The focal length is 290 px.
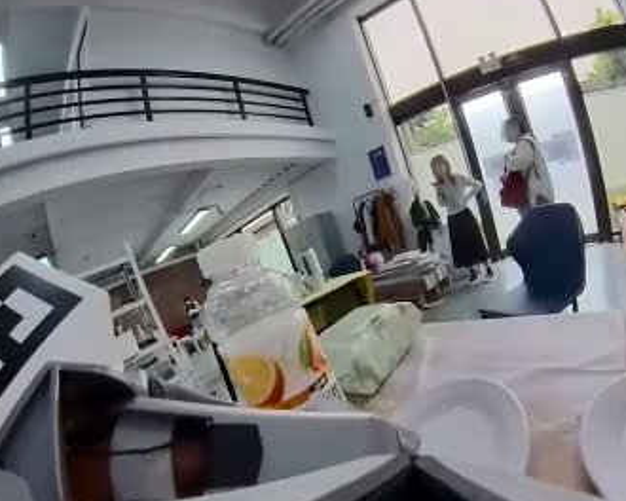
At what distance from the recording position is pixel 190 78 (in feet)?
11.659

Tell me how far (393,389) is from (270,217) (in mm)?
5752

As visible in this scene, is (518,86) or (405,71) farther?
(405,71)

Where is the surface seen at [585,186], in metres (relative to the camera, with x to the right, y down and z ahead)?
(3.162, -0.979, 2.483)

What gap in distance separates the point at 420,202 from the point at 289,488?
12.375 ft

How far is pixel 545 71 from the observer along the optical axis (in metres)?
2.566

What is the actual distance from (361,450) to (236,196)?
5.600 metres

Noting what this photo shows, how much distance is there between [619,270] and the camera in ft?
5.286

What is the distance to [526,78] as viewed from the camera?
2.773 meters

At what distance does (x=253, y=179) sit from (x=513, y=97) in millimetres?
3956

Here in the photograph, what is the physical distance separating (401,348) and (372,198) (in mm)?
3768

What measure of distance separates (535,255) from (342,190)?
368.3 cm

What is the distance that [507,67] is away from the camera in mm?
2852

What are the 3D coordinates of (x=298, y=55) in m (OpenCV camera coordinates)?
(-0.400, -3.165, 4.585)

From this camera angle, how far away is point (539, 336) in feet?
0.761

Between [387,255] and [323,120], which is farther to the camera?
[323,120]

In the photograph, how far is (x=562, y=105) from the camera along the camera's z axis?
2.534 metres

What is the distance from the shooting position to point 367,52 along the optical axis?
12.844 feet

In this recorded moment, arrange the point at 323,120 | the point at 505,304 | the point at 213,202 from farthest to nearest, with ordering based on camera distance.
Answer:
the point at 213,202 → the point at 323,120 → the point at 505,304

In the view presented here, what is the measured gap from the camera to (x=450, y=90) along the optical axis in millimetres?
3403

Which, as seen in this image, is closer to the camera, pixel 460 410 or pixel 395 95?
pixel 460 410

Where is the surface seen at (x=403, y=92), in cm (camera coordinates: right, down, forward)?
(112.3, -229.2, 382.0)

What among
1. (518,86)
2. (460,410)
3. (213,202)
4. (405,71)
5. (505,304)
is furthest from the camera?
(213,202)
